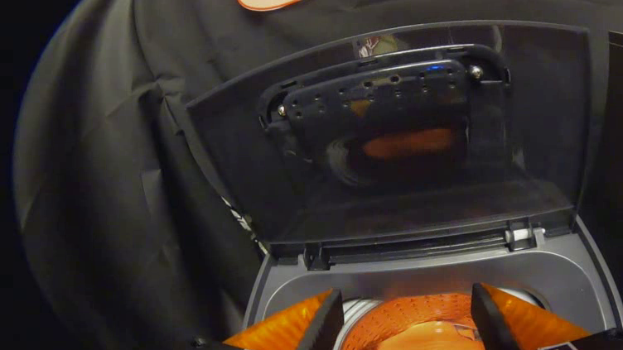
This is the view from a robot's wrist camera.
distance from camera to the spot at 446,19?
0.400 m
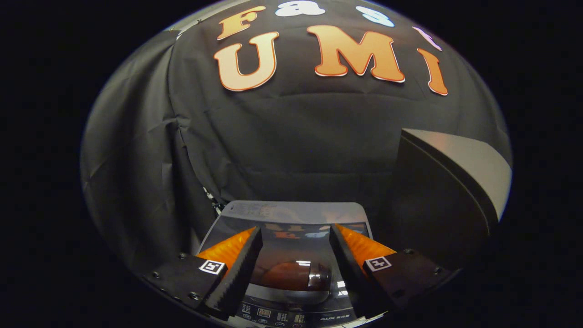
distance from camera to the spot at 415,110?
0.417 m
